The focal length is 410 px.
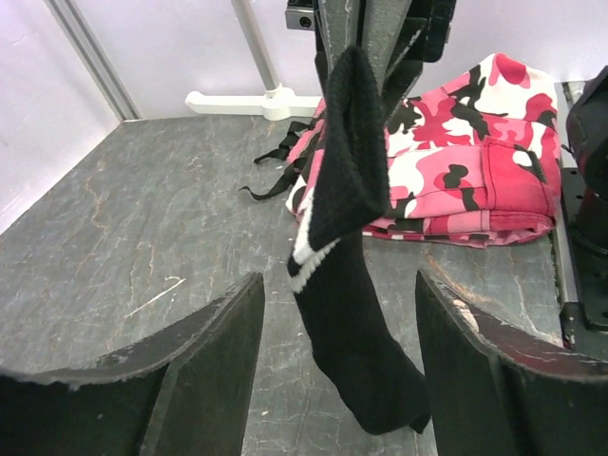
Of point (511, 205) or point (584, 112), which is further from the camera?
point (511, 205)

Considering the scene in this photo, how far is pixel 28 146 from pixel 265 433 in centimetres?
60.9

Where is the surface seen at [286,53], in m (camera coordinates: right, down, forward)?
(-0.026, -0.275, 0.653)

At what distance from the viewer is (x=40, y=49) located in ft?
2.28

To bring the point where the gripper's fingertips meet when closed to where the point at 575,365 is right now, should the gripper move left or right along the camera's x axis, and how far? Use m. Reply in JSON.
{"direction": "right", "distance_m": 0.032}

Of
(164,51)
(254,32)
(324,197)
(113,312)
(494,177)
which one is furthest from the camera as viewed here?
(164,51)

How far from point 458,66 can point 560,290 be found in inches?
14.98

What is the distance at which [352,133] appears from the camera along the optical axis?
0.12 m

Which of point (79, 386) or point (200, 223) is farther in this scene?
point (200, 223)

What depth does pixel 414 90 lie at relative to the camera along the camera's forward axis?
62.5cm

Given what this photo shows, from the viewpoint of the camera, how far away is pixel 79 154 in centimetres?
74.2

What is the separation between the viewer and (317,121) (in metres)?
0.57

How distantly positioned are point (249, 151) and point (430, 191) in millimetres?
303

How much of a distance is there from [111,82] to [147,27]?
144mm

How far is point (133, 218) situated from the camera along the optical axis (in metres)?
0.57

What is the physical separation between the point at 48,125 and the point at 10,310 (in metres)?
0.35

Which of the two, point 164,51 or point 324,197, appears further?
point 164,51

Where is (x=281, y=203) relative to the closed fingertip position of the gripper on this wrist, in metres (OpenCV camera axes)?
(-0.039, -0.049, 0.364)

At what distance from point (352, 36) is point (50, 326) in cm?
45.8

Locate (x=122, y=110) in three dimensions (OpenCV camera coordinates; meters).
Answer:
(-0.345, -0.225, 0.821)

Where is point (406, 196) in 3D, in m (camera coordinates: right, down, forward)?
(0.109, -0.034, 0.426)

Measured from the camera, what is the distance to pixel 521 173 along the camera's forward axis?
39.2 cm

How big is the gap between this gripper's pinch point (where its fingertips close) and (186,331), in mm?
67

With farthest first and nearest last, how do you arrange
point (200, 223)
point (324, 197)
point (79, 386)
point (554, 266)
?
point (200, 223) > point (554, 266) > point (324, 197) > point (79, 386)

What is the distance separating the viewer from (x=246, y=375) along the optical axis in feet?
0.39

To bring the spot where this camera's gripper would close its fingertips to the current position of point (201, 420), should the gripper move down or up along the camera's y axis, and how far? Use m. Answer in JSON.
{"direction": "down", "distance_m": 0.019}

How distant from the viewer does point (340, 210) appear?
11.1 cm
